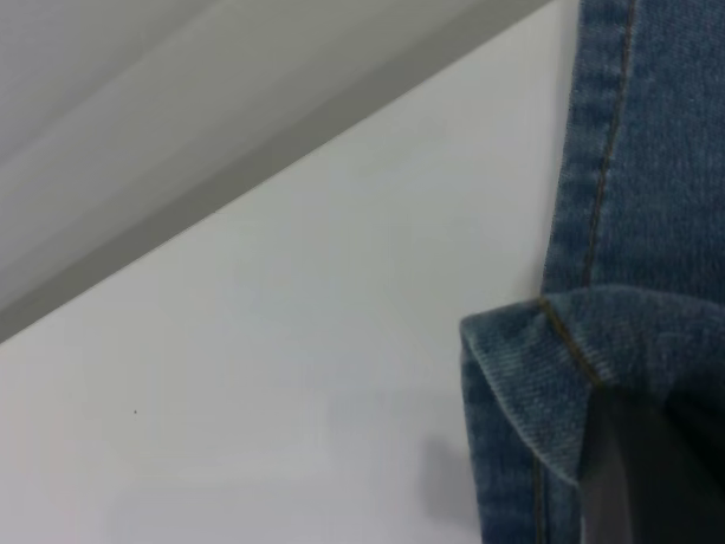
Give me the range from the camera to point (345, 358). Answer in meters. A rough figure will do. It's 0.25 m away.
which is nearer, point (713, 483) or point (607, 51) Pretty sure it's point (713, 483).
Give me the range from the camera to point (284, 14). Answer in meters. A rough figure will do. The depth is 0.29 m.
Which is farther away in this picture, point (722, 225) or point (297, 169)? Farther: point (297, 169)
